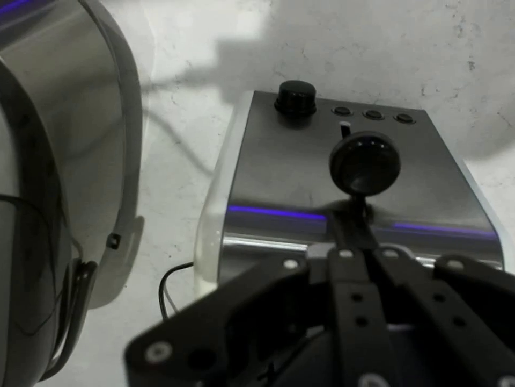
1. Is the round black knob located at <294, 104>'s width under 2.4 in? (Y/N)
Y
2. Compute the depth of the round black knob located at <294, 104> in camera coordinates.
10.3 in
